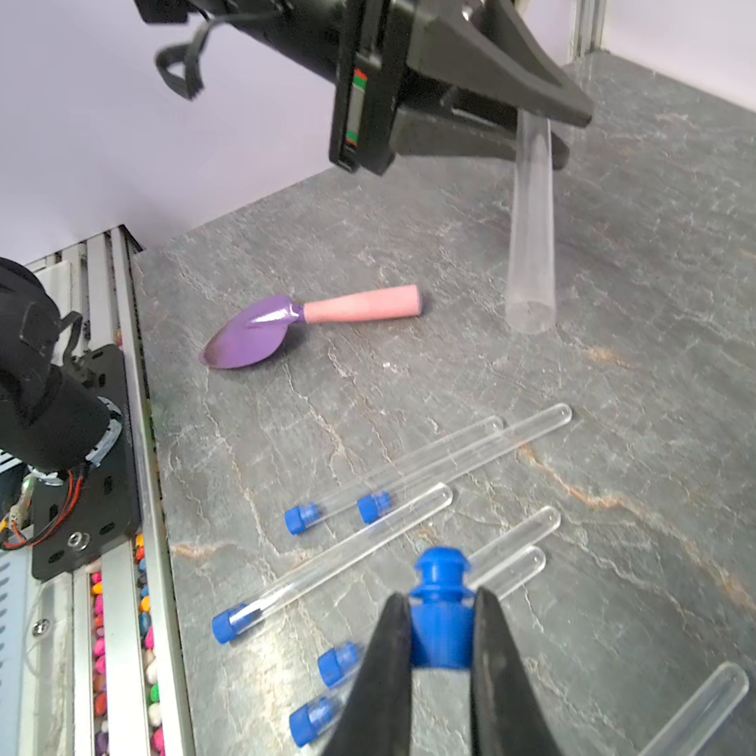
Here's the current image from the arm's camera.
Could you check which is nearer to the camera, the test tube at column 423, row 506 or the blue stopper at column 441, row 617?
the blue stopper
Width of the blue stopper at column 441, row 617 please. Report lengths in inches.
roughly 0.5 inches
